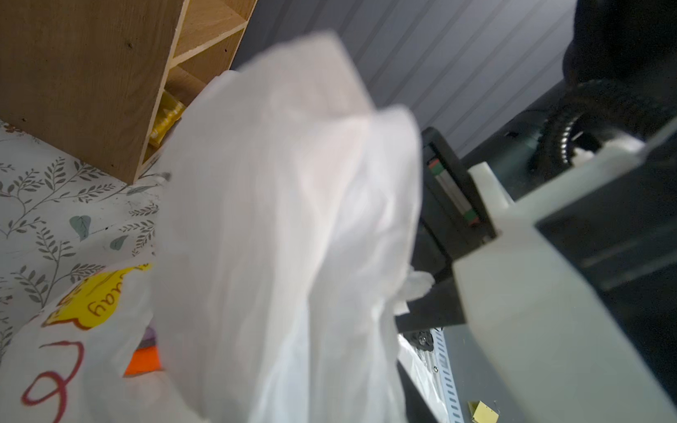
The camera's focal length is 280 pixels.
Tell me the distance between the camera and point [148, 213]. Give it in centimetres. Just the number. Answer: 35.6
Could you figure out which of point [124, 19] and point [539, 131] is farther away? Answer: point [124, 19]
please estimate depth for point [122, 105]
Give it in centimetres. Just the number. Answer: 29.9
Need the closer of point [403, 375] and point [443, 194] to the camera. Answer: point [403, 375]
